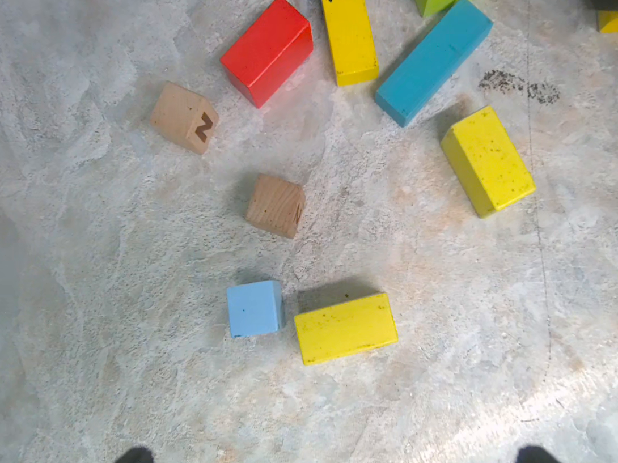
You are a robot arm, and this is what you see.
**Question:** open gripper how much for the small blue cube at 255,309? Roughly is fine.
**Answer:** about 32 mm

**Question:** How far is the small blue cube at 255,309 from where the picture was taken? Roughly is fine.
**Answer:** about 230 mm

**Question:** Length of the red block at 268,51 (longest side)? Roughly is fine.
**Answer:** about 61 mm

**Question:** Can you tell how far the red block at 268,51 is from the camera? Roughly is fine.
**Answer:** about 247 mm

